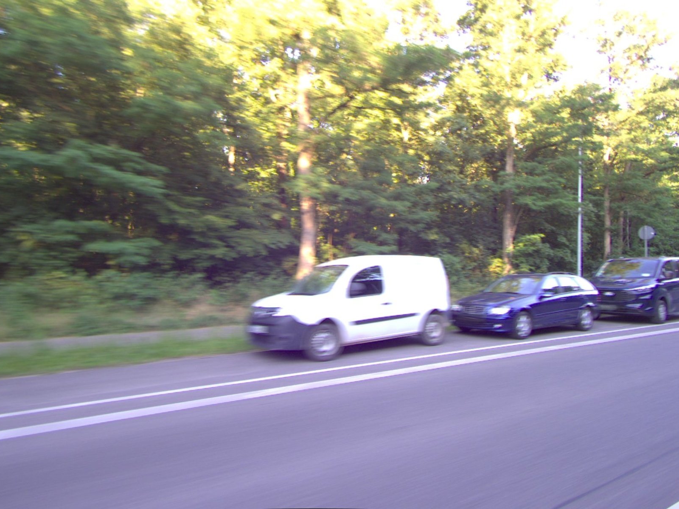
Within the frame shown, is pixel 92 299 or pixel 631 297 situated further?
pixel 631 297

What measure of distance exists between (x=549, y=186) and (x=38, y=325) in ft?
69.6

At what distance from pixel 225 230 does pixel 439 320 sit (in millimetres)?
8005

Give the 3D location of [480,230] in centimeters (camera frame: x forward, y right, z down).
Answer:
(2293, 755, -127)

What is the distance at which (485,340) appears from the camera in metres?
8.92

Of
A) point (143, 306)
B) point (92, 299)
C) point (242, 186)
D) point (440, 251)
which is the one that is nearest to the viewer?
point (92, 299)

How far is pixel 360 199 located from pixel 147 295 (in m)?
9.11

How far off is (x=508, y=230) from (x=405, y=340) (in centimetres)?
1547

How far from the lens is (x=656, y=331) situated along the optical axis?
10.5 m

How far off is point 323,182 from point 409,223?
4.92 metres

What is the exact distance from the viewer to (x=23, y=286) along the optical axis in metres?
9.67

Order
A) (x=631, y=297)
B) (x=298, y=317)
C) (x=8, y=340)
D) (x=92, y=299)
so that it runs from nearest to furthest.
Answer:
(x=298, y=317) → (x=8, y=340) → (x=92, y=299) → (x=631, y=297)

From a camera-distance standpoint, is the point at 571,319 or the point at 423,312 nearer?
the point at 423,312

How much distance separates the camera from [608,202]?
89.2 ft

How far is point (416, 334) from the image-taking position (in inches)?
336

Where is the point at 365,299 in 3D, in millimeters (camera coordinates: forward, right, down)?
(7611, 457, 785)

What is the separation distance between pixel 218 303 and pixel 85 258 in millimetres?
5005

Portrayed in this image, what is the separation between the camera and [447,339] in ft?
29.9

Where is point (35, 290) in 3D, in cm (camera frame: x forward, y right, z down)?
(1010, -763, 86)

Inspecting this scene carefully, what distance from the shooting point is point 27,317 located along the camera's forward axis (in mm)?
9223

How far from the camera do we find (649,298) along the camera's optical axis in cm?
1261

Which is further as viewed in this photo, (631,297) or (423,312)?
(631,297)

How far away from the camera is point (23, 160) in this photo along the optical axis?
9.88 meters
